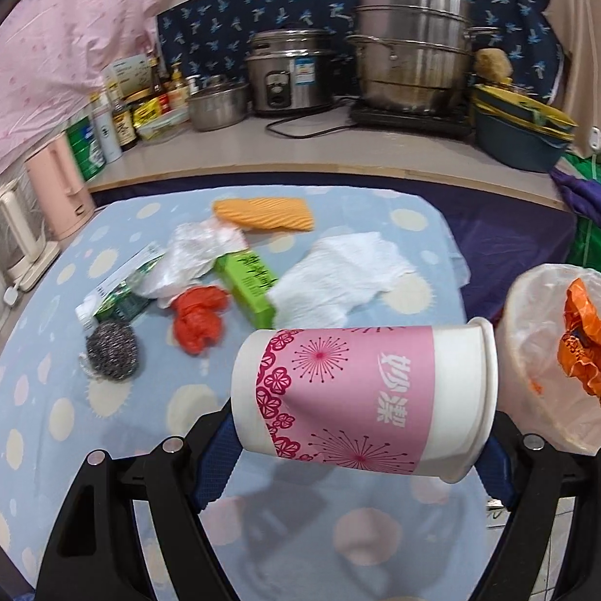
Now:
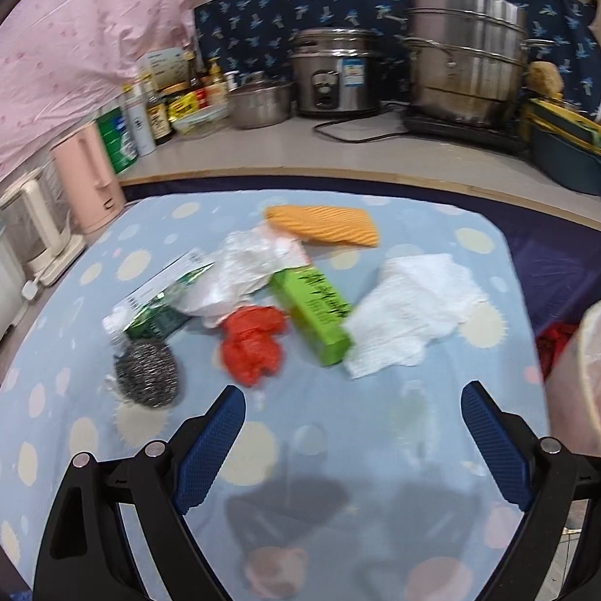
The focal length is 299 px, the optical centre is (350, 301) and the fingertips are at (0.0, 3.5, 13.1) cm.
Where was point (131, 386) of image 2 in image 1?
[99, 360]
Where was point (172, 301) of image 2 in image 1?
[132, 288]
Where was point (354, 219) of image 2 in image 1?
[291, 207]
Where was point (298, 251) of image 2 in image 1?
[238, 238]
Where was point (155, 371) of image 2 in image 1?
[118, 345]
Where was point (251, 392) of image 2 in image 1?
[197, 360]
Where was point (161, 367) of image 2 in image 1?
[123, 341]
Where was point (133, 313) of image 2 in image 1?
[101, 300]
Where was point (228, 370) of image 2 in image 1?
[179, 344]
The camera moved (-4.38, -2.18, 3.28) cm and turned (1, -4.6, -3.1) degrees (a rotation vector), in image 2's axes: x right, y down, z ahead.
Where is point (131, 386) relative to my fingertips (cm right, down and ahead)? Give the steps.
Same point in image 1: (99, 360)
Lens distortion: too large to triangulate
Depth ≈ 18.0 cm
Right of the camera ≈ -17.1 cm
Down from the camera ≈ 6.6 cm
Offset = (right, down, depth) − fingertips = (-17.1, 6.6, 18.0) − (0.0, 3.5, 13.1) = (-17.1, 3.1, 4.9) cm
Would closing now pinch that exact spot? no
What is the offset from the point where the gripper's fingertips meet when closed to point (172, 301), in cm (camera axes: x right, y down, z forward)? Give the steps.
Same point in image 1: (132, 288)
Lens distortion: too large to triangulate
Depth ≈ 23.6 cm
Right of the camera ≈ -16.2 cm
Down from the camera ≈ 0.0 cm
Offset = (right, down, depth) − fingertips = (-16.2, 0.0, 23.6) − (0.0, 3.5, 13.1) = (-16.2, -3.5, 10.5) cm
Would closing now pinch that exact spot? no
